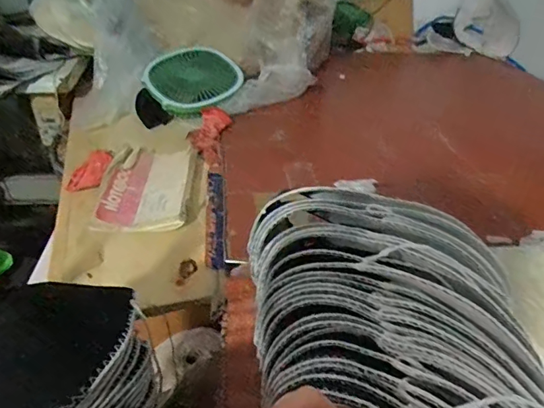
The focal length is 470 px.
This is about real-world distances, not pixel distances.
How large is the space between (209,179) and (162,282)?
0.237m

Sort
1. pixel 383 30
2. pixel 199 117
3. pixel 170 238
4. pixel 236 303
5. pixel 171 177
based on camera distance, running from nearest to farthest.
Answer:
pixel 236 303, pixel 170 238, pixel 171 177, pixel 199 117, pixel 383 30

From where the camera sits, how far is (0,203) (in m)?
1.499

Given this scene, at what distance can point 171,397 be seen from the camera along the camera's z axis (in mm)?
482

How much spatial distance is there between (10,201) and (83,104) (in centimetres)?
69.9

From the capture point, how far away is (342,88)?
42.00 inches

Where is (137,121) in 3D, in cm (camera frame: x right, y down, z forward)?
(-28.0, -17.3, 97.1)

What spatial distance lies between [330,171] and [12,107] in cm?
77.1

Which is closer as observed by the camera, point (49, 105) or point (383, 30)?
point (49, 105)

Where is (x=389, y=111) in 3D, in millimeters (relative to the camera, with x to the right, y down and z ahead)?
(236, -186, 936)

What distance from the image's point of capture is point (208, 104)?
899 mm

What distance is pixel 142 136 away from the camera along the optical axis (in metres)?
0.954

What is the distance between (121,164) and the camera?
0.785 metres

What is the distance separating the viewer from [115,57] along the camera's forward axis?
3.459 feet

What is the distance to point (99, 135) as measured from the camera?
0.965m

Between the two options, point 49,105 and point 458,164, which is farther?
point 49,105

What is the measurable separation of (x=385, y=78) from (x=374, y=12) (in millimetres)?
346

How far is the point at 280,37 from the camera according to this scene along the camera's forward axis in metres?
0.995

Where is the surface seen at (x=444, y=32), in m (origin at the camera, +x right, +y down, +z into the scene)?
(0.508, -0.504, 1.371)

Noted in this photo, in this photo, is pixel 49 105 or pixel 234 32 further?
pixel 234 32

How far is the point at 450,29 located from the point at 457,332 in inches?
50.20

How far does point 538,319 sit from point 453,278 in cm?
20.9

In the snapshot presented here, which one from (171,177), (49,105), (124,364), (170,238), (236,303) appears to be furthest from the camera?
(49,105)
